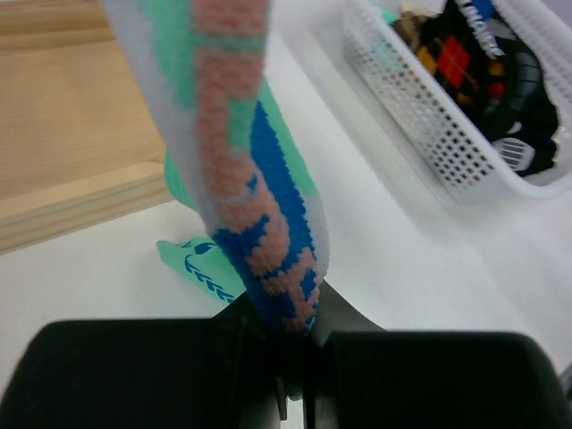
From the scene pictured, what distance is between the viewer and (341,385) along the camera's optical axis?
3.2 cm

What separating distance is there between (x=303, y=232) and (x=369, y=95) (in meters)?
0.43

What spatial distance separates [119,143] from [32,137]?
78 millimetres

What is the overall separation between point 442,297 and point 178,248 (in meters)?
0.27

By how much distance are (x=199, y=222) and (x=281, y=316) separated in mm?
274

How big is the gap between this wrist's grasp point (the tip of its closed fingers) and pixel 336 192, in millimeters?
244

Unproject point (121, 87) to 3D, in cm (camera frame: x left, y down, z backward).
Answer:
(18.5, -14.0, -37.9)

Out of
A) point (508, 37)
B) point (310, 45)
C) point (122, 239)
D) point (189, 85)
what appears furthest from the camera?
point (310, 45)

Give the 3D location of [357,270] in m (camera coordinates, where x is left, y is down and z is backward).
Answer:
(-0.066, 0.055, -0.349)

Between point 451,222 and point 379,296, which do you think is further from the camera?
point 451,222

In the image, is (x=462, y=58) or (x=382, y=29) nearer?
(x=382, y=29)

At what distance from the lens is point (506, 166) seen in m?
0.31

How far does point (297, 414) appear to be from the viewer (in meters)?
0.28

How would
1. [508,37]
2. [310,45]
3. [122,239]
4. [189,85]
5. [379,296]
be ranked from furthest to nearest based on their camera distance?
[310,45]
[508,37]
[379,296]
[122,239]
[189,85]

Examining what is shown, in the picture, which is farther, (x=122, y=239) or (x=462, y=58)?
(x=462, y=58)

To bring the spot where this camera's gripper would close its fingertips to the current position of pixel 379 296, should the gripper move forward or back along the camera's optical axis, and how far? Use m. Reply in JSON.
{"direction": "forward", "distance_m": 0.193}

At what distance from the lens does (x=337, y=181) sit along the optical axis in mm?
391

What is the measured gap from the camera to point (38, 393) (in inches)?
1.20

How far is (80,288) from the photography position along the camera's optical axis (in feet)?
0.95

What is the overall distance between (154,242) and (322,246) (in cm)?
27.4

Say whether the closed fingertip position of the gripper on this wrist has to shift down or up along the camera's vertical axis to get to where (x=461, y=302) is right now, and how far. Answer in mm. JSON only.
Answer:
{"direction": "down", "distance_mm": 71}

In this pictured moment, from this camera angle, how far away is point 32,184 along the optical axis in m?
0.31

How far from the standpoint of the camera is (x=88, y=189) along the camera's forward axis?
0.28 m

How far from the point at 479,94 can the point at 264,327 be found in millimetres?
425

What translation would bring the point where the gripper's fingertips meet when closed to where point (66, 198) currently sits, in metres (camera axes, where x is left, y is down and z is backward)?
(0.175, -0.032, -0.119)

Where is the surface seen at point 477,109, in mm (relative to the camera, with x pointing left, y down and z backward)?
(-217, -123, -402)

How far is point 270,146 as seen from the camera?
0.206 ft
